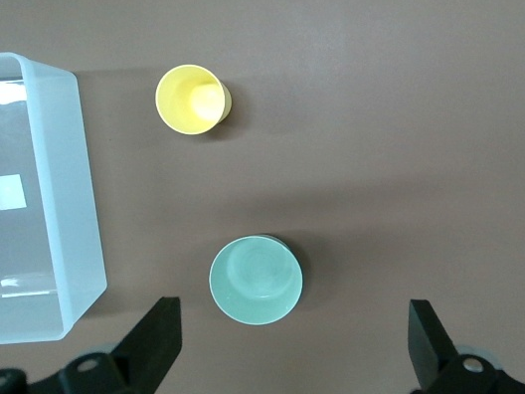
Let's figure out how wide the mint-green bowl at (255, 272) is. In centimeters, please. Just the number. 12.3
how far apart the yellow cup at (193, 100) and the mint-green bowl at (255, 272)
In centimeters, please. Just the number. 25.0
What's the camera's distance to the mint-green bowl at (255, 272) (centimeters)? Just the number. 54.3
